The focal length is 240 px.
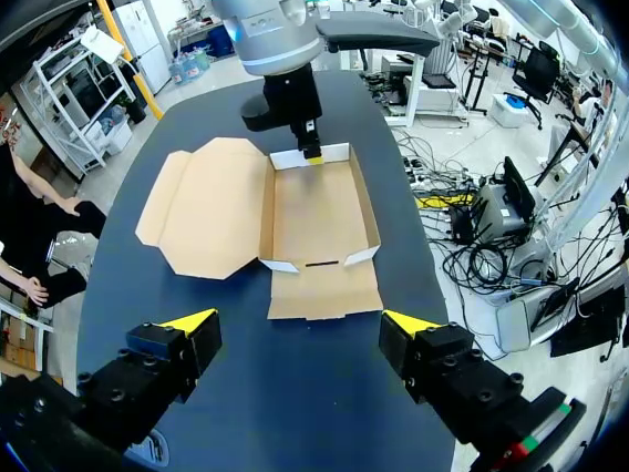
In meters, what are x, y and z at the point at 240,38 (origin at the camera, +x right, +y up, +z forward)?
(-0.071, 0.201, 0.165)

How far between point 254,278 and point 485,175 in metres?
1.729

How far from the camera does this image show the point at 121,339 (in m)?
0.273

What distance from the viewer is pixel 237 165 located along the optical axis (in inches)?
13.64

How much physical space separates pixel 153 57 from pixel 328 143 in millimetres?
4407

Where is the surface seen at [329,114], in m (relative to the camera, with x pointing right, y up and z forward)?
(0.037, 0.274, 0.480)

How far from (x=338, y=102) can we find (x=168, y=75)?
14.571 feet

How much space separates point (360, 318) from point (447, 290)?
83.1cm

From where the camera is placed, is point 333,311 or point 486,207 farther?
point 486,207

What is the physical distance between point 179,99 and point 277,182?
3188 millimetres

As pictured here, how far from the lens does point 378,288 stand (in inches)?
11.54

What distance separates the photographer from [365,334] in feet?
0.876

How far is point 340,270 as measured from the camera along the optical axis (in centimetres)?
30.8

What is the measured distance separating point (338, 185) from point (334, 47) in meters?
1.142

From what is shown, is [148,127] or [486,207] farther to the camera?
[148,127]

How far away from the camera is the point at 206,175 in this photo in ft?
1.067

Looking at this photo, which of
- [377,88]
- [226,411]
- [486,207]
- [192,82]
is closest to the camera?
[226,411]

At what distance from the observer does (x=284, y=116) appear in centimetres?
27.4

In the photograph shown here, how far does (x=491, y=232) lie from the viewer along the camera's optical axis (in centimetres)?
87.8

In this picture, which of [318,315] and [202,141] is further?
[202,141]

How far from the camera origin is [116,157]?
1.963m

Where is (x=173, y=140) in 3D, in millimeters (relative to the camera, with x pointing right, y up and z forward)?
(-385, 263, 518)

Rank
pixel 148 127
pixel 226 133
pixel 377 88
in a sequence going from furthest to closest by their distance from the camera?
pixel 148 127 → pixel 377 88 → pixel 226 133
